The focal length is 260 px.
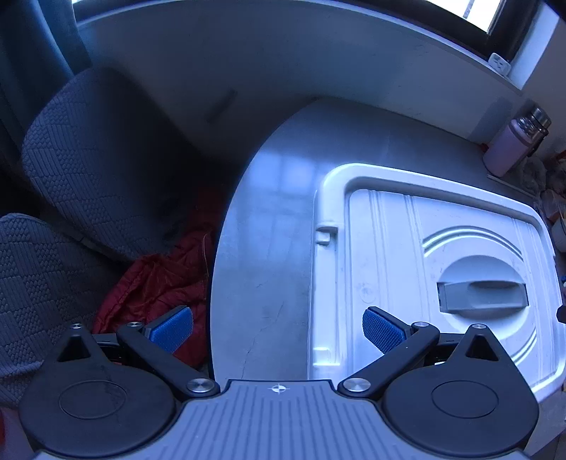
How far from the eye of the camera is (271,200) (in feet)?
1.472

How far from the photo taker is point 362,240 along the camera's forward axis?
0.701ft

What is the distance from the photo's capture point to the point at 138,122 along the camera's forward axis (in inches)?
23.80

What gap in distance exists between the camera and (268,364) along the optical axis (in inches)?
13.31

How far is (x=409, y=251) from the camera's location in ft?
0.692

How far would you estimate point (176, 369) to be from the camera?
68 millimetres

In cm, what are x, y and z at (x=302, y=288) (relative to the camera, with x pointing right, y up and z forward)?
(3.5, -6.4, 38.7)

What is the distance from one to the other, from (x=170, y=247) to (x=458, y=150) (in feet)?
2.728

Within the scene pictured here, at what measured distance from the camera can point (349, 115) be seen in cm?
56.9

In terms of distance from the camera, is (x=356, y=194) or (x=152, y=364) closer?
(x=152, y=364)

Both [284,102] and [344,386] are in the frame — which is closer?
[344,386]

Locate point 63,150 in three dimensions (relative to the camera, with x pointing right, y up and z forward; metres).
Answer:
(-0.459, 0.203, 0.402)

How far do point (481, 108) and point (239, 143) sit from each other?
72.5 centimetres

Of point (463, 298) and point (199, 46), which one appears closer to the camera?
point (463, 298)

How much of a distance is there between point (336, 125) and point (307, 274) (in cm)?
35.8

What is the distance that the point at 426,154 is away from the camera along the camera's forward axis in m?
0.535

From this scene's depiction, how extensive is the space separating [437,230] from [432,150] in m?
0.451

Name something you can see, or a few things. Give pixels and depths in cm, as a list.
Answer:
- chair (99, 170): 50.1 cm
